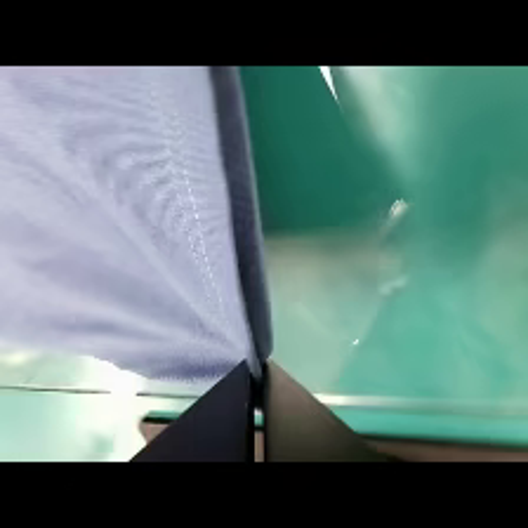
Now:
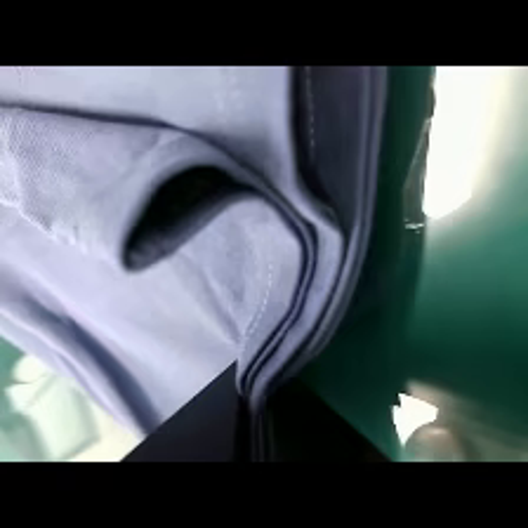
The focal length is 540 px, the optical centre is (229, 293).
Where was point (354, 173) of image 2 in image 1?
out of view
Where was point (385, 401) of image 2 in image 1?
out of view
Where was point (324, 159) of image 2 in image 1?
out of view
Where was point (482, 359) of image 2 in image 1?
out of view
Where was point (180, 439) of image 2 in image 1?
on the gripper
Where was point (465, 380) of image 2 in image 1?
out of view
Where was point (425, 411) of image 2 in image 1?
out of view
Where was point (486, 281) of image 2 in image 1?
out of view
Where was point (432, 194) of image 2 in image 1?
out of view
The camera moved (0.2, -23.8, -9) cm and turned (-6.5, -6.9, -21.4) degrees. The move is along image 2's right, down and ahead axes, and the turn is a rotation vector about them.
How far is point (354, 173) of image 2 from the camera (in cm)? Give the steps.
Match in image 1: out of view, so can't triangulate
Depth by eye ≈ 14.5 cm
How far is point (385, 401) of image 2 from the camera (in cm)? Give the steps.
Match in image 1: out of view, so can't triangulate
Depth by eye ≈ 17.8 cm
